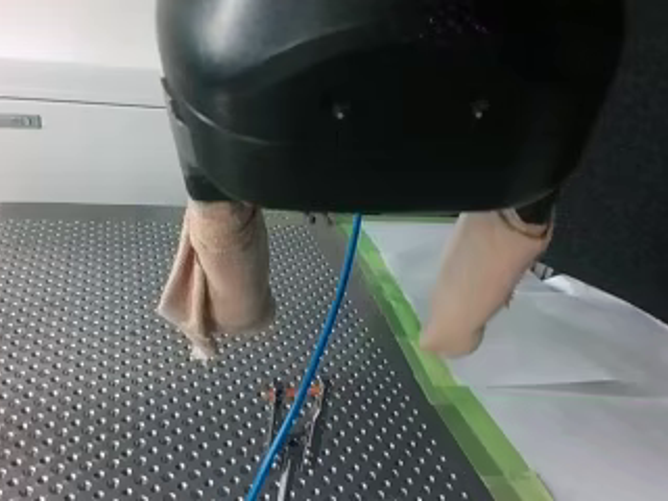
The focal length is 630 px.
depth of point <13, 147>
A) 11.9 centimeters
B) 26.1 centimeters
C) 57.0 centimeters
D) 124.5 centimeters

D

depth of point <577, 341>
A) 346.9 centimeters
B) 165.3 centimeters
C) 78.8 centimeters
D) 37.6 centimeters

C

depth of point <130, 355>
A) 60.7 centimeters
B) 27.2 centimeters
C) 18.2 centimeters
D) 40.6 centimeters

A

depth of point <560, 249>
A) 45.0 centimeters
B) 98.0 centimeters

B

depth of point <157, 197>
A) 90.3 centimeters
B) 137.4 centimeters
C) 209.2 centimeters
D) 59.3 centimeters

B

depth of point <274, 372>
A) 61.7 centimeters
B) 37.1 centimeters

A

